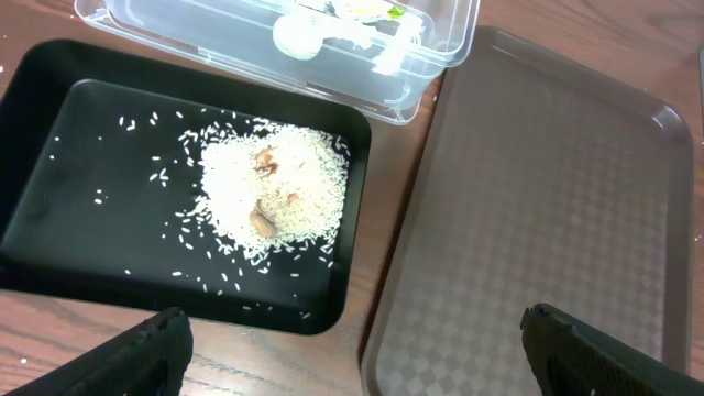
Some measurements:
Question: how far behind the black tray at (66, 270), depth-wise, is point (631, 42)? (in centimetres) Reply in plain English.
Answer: About 17.8 centimetres further away.

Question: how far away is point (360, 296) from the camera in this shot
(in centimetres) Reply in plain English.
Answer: Roughly 31.0 centimetres.

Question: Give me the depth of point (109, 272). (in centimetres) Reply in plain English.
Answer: It's 27.5 centimetres away.

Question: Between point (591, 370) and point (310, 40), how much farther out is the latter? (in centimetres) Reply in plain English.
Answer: About 21.8 centimetres further away.

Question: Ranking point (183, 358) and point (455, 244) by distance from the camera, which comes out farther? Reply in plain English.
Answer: Point (455, 244) sits farther back.

